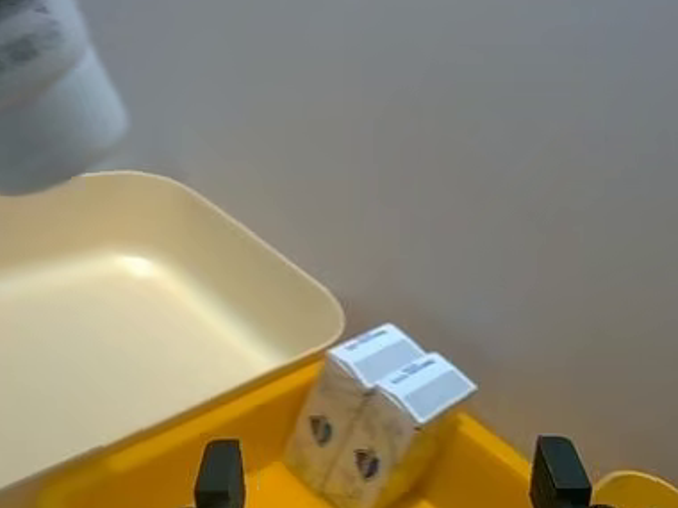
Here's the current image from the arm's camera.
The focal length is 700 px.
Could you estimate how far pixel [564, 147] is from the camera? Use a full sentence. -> The depth at pixel [564, 147] is 373 millimeters.
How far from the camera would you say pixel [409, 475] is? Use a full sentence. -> From the lens, pixel [409, 475] is about 421 millimeters away.
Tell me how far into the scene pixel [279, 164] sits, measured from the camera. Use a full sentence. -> The picture puts pixel [279, 164] at a depth of 513 millimeters.
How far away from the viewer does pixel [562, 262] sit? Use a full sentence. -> The depth at pixel [562, 262] is 385 millimeters.
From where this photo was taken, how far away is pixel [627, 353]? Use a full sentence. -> In this image, the depth of pixel [627, 353] is roughly 370 millimeters.
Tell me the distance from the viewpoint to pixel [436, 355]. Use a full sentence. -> Looking through the camera, pixel [436, 355] is about 425 millimeters away.
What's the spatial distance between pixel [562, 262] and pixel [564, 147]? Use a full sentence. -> The straight-line distance between pixel [562, 262] and pixel [564, 147] is 62 millimeters.
